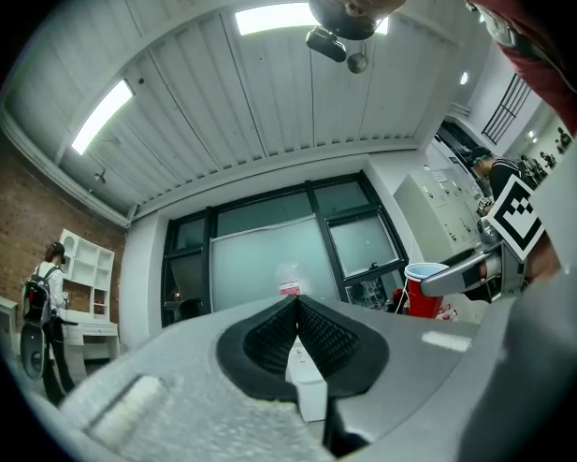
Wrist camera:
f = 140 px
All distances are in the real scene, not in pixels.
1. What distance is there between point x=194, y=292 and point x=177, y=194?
156 cm
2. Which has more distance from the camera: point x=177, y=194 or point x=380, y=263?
Point x=177, y=194
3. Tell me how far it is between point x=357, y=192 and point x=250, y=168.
170 cm
